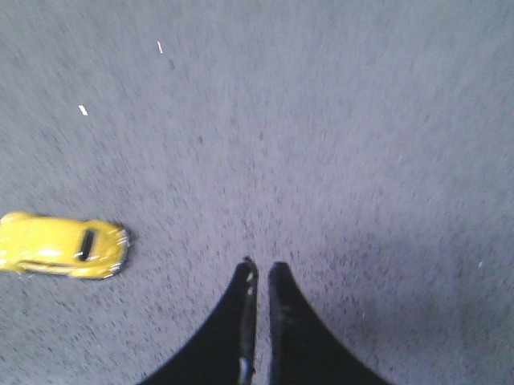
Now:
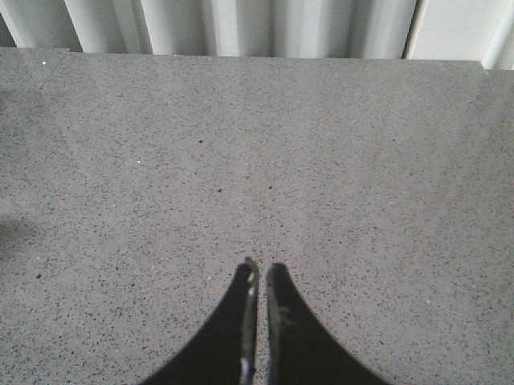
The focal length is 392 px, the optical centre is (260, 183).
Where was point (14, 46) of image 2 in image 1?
out of view
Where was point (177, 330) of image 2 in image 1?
[161, 322]
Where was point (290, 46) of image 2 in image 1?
out of view
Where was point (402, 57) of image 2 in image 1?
out of view
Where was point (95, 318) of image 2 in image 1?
[67, 310]
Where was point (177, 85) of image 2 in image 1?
out of view
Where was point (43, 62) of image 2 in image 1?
out of view
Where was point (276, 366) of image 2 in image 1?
on the gripper
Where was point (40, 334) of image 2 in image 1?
[8, 330]
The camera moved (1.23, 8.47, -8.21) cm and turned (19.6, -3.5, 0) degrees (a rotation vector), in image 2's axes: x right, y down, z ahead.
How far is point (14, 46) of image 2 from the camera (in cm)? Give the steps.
Match in image 1: out of view, so can't triangulate
Depth ≈ 70.0 cm
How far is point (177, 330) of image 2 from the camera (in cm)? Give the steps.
Match in image 1: (161, 322)
Lens distortion: small
With the camera's turn undone = (161, 322) rotated by (-19.6, 3.5, 0) degrees = (168, 498)
Parallax in y = 498 - 330 = 168 px
Pixels from centre = 498 - 183 = 315 px
Depth = (focal length · move down - pixels from centre · move ahead) / parallax = (392 · 8.47 - 315 · (-8.21)) / 168 = (3320.24 - (-2586.15)) / 168 = 5906.39 / 168 = 35.2 cm
